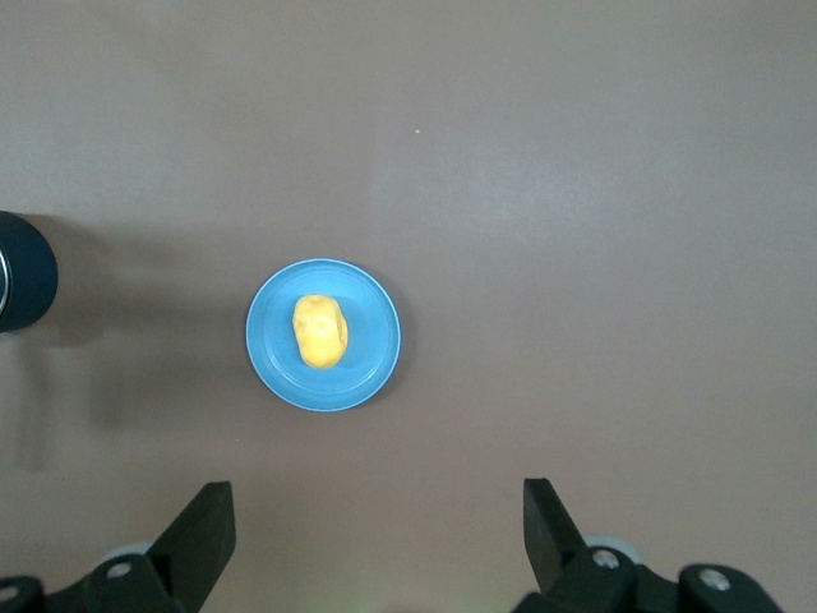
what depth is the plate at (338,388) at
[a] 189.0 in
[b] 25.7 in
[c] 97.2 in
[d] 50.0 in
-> b
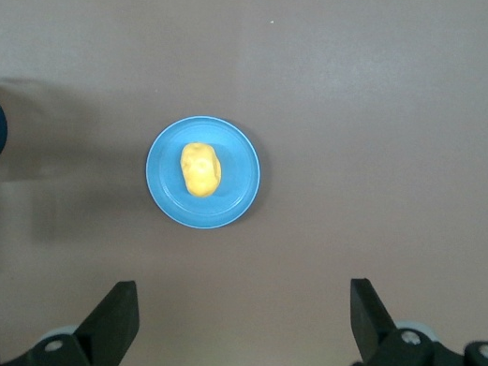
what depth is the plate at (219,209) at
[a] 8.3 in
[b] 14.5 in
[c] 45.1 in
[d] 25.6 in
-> d
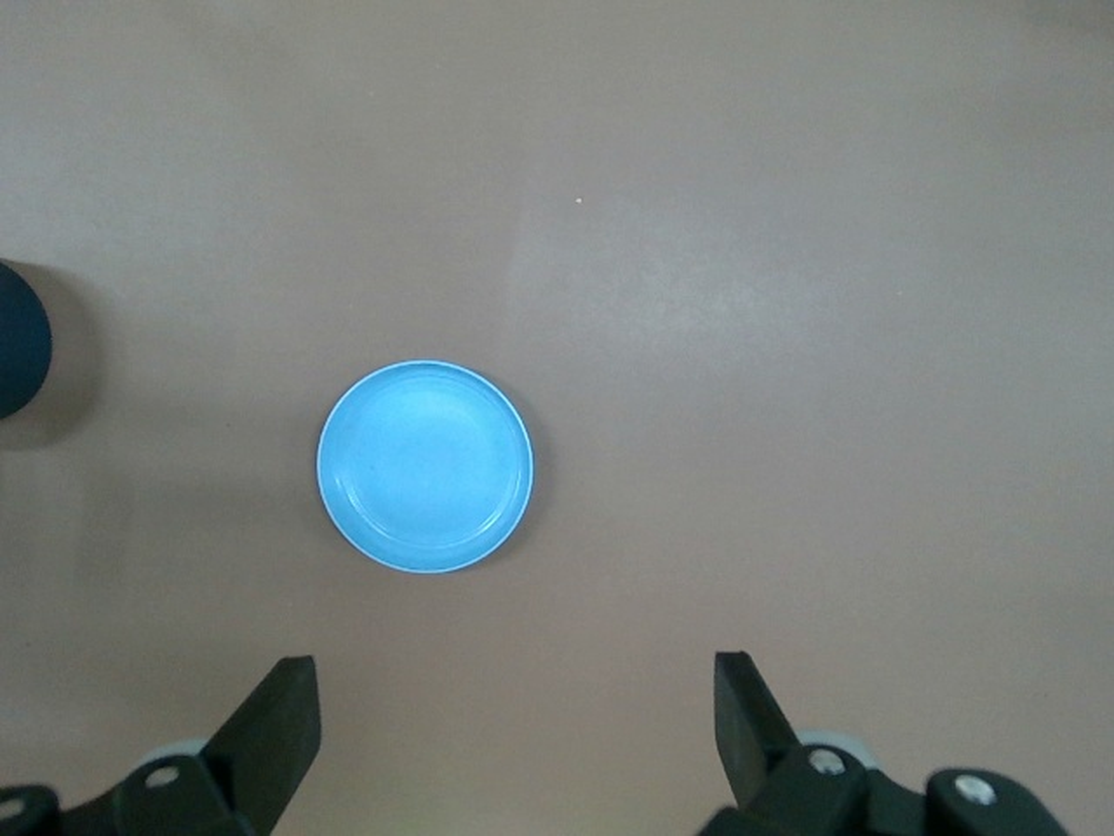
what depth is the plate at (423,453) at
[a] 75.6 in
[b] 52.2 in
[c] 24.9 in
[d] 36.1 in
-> c
